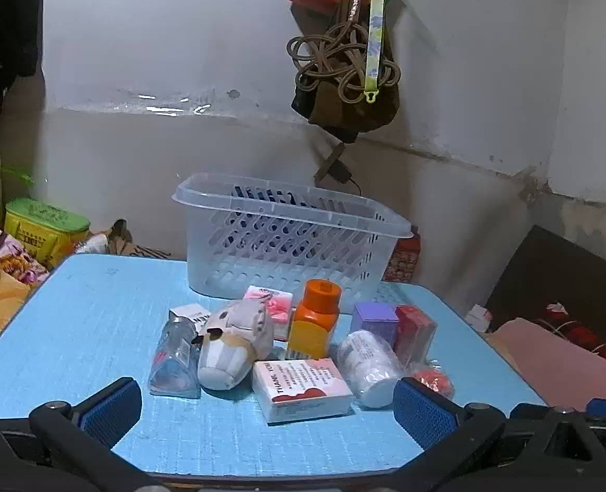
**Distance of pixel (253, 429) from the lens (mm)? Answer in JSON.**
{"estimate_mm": 260}

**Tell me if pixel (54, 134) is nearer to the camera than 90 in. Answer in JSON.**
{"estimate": true}

